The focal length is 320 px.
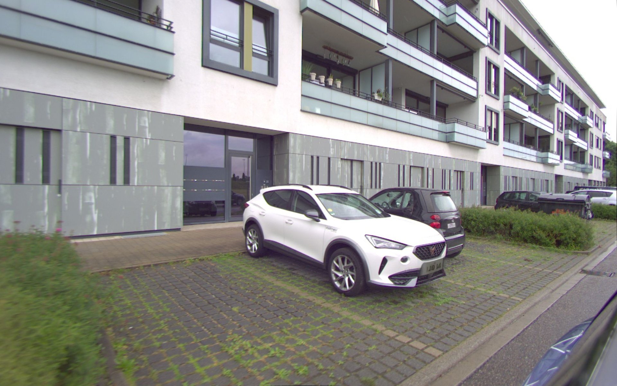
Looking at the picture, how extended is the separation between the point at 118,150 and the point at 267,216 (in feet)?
15.7

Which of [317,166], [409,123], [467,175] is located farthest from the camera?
[467,175]

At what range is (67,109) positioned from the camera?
24.9 feet

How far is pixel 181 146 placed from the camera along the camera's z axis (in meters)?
10.5

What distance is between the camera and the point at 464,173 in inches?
853

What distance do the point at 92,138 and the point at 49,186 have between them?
1.42m

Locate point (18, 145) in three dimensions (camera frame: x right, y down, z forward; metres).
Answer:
(-6.43, -0.94, 7.18)

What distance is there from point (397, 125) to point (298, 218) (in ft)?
40.8

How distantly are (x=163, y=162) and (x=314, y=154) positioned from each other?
18.9ft

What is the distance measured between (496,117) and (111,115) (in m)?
26.5

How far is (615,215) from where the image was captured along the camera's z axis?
1687 centimetres

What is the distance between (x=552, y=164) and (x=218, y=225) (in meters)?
39.8

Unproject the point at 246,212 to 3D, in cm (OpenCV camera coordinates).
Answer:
(-128, 49, 707)

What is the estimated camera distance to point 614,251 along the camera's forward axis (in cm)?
859

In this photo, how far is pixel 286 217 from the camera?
587 centimetres

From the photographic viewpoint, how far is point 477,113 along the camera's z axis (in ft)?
76.1

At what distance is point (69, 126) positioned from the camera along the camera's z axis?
761 cm

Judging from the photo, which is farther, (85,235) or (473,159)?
(473,159)

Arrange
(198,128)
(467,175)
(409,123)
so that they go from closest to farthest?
(198,128) → (409,123) → (467,175)

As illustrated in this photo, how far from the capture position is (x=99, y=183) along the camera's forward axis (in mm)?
8052

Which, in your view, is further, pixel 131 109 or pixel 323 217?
pixel 131 109

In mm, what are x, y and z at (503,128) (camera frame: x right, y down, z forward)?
(16104, -4766, 25864)

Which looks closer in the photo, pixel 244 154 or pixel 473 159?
pixel 244 154
